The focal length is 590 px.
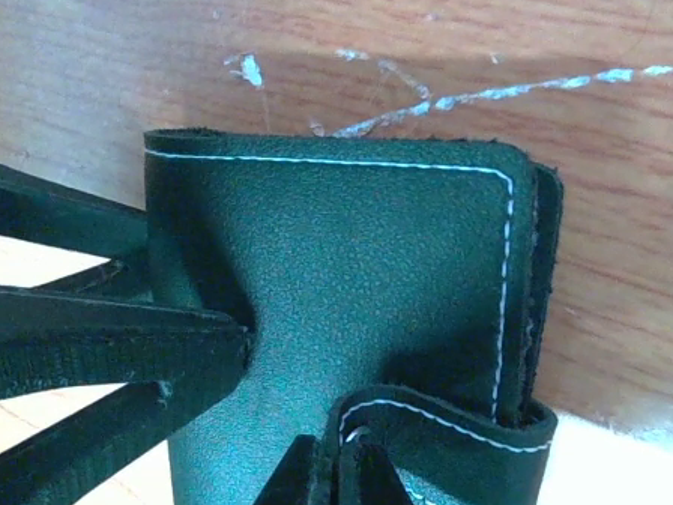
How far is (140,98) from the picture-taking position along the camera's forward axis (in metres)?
0.128

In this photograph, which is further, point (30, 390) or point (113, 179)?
point (113, 179)

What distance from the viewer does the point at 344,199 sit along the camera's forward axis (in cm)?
9.0

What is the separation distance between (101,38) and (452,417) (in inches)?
4.23

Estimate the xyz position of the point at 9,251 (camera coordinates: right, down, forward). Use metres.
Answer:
(-0.092, 0.000, 0.165)

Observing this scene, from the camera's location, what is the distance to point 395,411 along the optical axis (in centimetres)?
9.3

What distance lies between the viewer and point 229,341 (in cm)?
10.2

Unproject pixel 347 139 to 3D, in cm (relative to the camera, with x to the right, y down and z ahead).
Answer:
(0.2, -1.7, 8.8)

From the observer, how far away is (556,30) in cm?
8.8

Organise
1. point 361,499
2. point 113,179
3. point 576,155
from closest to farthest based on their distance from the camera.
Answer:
point 361,499 → point 576,155 → point 113,179

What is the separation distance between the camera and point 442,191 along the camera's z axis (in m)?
0.083

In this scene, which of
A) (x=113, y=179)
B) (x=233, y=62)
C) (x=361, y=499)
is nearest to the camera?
(x=361, y=499)

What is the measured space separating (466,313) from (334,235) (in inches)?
0.92

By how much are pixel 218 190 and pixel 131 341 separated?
0.094ft

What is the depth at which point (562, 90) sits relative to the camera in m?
0.089

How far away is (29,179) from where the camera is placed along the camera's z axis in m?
0.110

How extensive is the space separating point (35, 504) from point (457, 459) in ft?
0.218

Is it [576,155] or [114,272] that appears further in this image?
[114,272]

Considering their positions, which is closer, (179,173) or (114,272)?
(179,173)

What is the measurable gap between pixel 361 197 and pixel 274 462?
0.054 m

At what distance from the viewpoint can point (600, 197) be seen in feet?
0.298

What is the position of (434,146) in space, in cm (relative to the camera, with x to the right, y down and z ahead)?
(1.4, -1.5, 8.2)

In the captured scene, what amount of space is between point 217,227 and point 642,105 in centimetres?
6.9
